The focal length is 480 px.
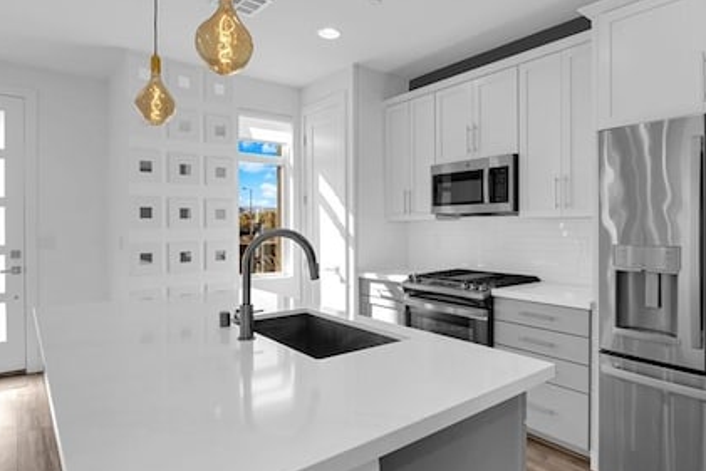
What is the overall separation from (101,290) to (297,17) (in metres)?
3.08

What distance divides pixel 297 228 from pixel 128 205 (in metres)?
1.60

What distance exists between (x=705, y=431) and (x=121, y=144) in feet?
13.7

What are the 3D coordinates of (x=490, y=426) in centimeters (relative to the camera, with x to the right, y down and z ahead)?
(39, 53, 134)

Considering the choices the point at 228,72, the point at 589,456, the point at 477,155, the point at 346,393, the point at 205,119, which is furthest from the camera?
the point at 205,119

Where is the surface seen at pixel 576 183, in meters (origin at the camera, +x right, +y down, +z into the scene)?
(1.35, -0.32, 2.87)

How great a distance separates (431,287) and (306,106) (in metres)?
2.39

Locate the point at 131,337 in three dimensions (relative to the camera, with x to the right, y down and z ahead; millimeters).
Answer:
(-734, 340, 1643)

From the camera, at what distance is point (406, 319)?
3.55 metres

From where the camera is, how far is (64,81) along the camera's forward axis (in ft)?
14.4

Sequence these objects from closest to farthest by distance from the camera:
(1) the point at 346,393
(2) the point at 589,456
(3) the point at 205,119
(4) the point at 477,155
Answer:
(1) the point at 346,393 < (2) the point at 589,456 < (4) the point at 477,155 < (3) the point at 205,119

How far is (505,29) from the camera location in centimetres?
329

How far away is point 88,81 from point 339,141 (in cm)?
240

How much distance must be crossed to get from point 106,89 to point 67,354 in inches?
152

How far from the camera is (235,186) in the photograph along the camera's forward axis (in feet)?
14.3

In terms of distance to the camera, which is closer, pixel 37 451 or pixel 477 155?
pixel 37 451

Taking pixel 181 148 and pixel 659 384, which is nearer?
pixel 659 384

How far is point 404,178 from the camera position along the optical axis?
13.4 ft

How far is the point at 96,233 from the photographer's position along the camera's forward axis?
4.56m

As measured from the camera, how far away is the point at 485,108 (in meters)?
3.40

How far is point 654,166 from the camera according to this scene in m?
2.12

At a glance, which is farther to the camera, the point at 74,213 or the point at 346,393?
the point at 74,213

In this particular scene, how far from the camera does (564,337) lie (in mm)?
2620
